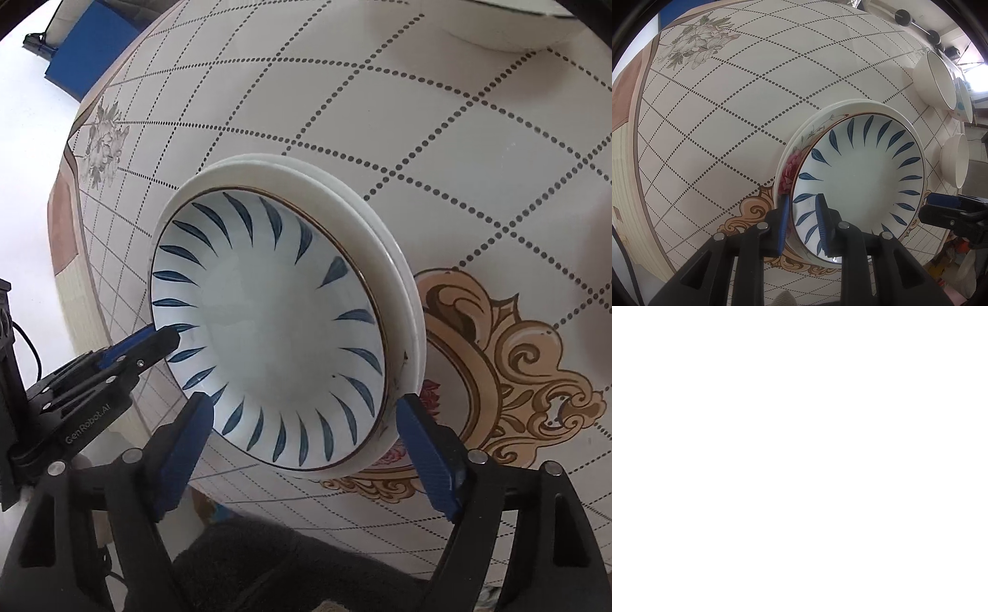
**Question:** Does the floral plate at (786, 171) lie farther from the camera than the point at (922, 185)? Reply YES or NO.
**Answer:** NO

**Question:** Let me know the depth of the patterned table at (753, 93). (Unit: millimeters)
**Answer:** 154 mm

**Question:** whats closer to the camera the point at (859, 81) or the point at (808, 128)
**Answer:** the point at (808, 128)

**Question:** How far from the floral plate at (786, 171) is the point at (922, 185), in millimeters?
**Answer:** 183 mm

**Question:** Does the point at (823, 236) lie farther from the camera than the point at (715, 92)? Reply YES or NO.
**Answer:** NO

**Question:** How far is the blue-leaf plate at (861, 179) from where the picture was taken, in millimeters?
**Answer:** 159 mm

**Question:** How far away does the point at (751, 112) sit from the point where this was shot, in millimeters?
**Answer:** 156 mm

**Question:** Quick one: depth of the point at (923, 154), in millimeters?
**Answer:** 140 mm

